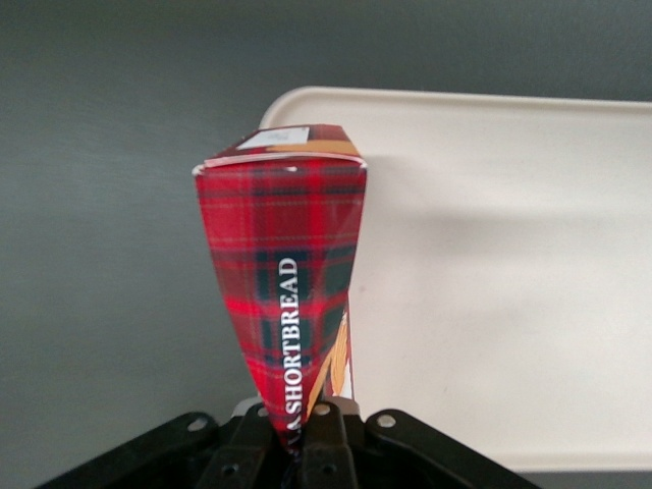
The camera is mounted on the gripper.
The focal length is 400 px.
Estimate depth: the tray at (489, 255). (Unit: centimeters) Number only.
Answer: 26.3
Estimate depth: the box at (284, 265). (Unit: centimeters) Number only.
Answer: 9.3
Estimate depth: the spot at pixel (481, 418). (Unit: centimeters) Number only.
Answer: 28.3
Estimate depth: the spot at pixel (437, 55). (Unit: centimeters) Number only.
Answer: 24.5
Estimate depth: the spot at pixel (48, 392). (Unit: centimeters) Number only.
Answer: 27.8
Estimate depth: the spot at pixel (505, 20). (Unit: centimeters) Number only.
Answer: 24.3
